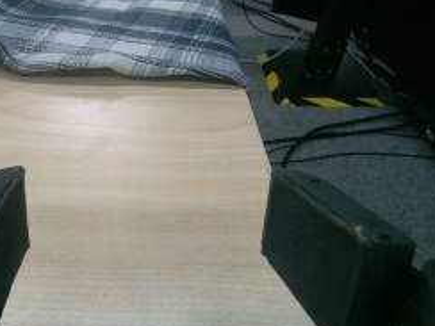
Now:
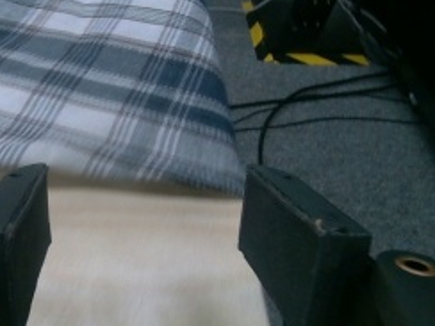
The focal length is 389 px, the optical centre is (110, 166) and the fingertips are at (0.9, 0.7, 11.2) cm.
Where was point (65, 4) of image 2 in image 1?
out of view
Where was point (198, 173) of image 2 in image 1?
[211, 70]
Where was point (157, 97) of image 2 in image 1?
[181, 37]
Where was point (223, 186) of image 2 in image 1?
[229, 76]
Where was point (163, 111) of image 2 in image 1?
[185, 44]
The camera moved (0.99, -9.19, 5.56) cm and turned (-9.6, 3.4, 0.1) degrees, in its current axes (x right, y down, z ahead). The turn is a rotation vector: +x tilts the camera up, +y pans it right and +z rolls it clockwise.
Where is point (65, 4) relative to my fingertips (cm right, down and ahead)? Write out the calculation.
Match in image 1: out of view, so can't triangulate
Depth ≈ 22.4 cm
Right of the camera = (x − centre x) × depth / focal length = (65 − 110) × 22.4 / 389 = -2.6 cm
Down from the camera = (y − centre y) × depth / focal length = (4 − 166) × 22.4 / 389 = -9.3 cm
From the fingertips = (right, down, depth) − fingertips = (-2.6, -9.3, 22.4) − (0.9, 0.7, 11.2) = (-3.5, -10.0, 11.2) cm
Would the fingertips close on that exact spot? no
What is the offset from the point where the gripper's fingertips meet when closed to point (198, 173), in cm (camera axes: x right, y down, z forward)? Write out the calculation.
Match in image 1: (211, 70)
Lens distortion: small
Without the rotation = (211, 70) rotated by (9.6, -3.4, -0.1) degrees = (192, -1)
Parallax in y = -1 − 173 = -174 px
Pixels from centre = -1 − 166 = -167 px
Depth = (focal length × move down − pixels from centre × move ahead) / parallax = (389 × (-9.19) − (-167) × 5.56) / (-174) = (-3574.91 − (-928.52)) / (-174) = -2646.39 / (-174) = 15.2 cm
Right of the camera = (x − centre x) × depth / focal length = (198 − 110) × 15.2 / 389 = 3.4 cm
Down from the camera = (y − centre y) × depth / focal length = (173 − 166) × 15.2 / 389 = 0.3 cm
From the fingertips = (right, down, depth) − fingertips = (3.4, 0.3, 15.2) − (0.9, 0.7, 11.2) = (2.5, -0.4, 4.0) cm
Would the fingertips close on that exact spot? no
